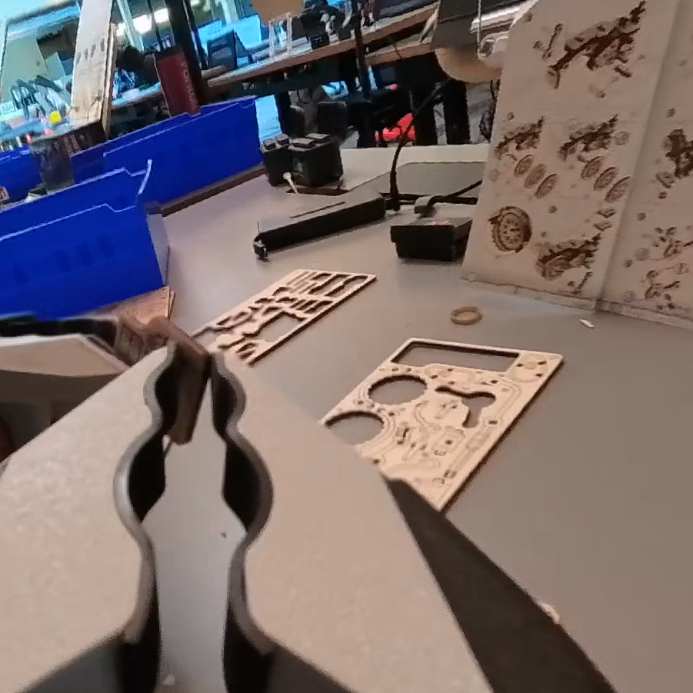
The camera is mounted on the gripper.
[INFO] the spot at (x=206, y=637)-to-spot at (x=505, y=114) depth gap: 20 centimetres
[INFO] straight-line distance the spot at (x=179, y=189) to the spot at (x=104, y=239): 46 centimetres
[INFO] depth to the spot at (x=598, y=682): 7 centimetres
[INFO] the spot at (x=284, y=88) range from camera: 292 centimetres
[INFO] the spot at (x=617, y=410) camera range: 32 centimetres
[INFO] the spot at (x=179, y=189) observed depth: 101 centimetres
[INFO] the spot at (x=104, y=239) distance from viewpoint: 57 centimetres
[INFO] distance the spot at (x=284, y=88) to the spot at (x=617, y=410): 288 centimetres
